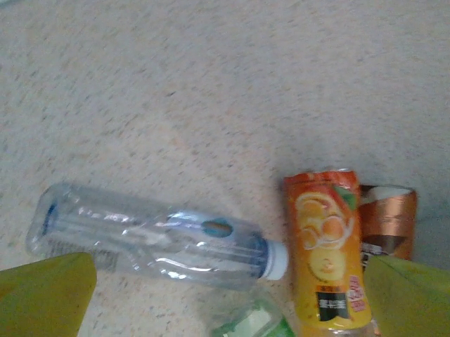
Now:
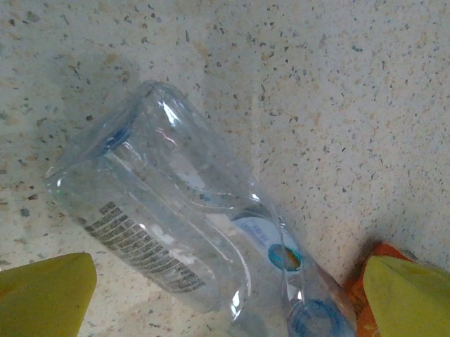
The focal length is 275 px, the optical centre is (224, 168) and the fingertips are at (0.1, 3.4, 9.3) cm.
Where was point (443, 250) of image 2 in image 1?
[360, 152]
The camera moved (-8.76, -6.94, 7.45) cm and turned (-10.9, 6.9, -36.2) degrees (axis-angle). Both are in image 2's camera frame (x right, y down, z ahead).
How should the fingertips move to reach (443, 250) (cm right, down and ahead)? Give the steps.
In image 1: (360, 152)
Lens distortion: small
Without the rotation = (360, 152) rotated by (10.9, -6.9, 36.2) degrees = (323, 175)
Disparity in x = 323 - 443 = -120 px
Pixels from centre = 323 - 224 = 99 px
Depth = (focal length * move right - pixels from centre * move ahead) / disparity = (275 * (-8.76) - 99 * 7.45) / (-120) = (-2409 - 737.55) / (-120) = -3146.55 / (-120) = 26.2 cm
Right of the camera: about 21.1 cm
Down from the camera: about 8.0 cm
From the fingertips = (right, down, depth) - fingertips = (21.1, 8.0, 26.2) - (0.1, 3.4, 9.3) = (21.0, 4.6, 16.9) cm
Is that point where the fingertips would close? no
